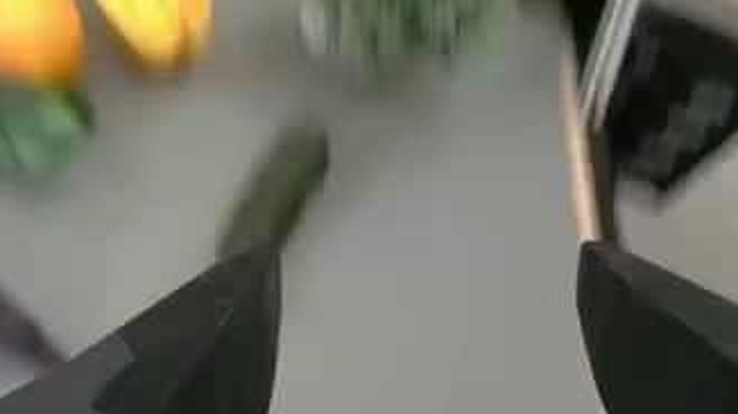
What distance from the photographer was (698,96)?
686mm

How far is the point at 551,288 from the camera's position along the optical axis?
1.541 feet

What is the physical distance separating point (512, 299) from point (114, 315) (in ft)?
0.757

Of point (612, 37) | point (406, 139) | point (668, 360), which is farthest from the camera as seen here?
point (612, 37)

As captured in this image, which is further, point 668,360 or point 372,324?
point 372,324

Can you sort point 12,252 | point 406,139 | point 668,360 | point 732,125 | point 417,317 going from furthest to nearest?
point 732,125 → point 406,139 → point 417,317 → point 12,252 → point 668,360

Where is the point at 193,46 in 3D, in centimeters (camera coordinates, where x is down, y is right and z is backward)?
(-9.9, -10.8, -44.4)

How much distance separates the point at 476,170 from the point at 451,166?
1.8cm

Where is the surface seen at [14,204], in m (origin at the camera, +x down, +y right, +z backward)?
(-0.002, -0.183, -0.377)

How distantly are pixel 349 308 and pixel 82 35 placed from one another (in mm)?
220

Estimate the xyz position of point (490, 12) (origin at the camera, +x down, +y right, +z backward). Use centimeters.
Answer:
(-12.1, 7.5, -44.6)

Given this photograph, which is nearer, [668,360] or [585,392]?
[668,360]

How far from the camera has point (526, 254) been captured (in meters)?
0.476

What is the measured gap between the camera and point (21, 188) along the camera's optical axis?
38.3cm

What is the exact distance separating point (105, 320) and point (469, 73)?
31.5 centimetres

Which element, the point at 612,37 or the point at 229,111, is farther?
the point at 612,37

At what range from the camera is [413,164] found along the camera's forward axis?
18.95 inches

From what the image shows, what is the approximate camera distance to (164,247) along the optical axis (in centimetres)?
39.5

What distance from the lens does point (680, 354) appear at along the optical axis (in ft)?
0.262

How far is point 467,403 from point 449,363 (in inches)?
0.93

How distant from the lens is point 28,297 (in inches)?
14.06

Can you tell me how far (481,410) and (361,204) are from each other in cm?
13.6

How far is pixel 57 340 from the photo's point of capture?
1.157 ft
